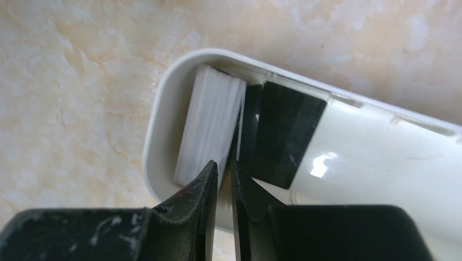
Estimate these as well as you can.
Q1. Find: distance between gripper tips and the glossy white plastic tray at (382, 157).
(a) 66 centimetres
(b) 31 centimetres
(c) 7 centimetres
(d) 14 centimetres
A1. (d)

